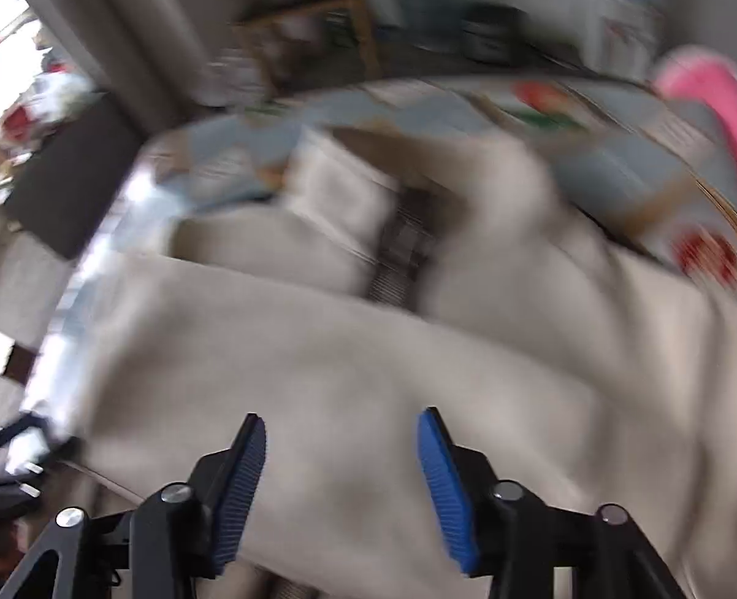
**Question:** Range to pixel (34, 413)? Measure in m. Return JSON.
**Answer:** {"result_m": 0.249}

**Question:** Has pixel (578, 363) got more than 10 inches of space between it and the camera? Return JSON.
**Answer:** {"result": false}

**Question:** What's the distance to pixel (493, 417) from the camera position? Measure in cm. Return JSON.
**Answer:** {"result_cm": 18.0}

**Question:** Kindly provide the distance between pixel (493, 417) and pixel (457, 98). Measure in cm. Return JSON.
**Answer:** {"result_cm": 30.7}

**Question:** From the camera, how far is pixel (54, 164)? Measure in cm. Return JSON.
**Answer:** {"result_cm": 92.0}

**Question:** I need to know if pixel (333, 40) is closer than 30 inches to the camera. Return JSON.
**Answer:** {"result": false}

